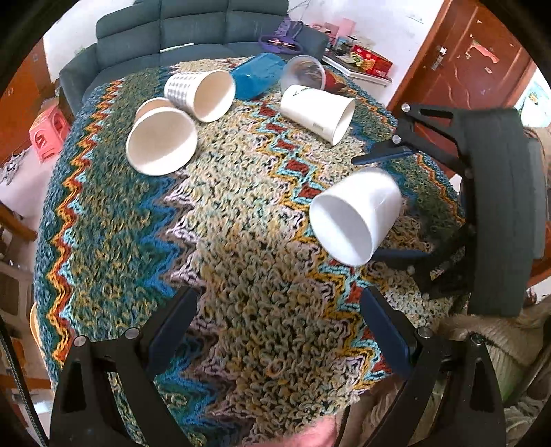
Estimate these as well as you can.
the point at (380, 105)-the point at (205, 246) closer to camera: the point at (205, 246)
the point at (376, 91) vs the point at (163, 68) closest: the point at (163, 68)
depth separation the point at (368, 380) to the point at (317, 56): 1134 mm
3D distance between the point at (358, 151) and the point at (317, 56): 1647 mm
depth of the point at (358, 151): 273 mm
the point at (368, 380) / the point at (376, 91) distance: 2087 mm
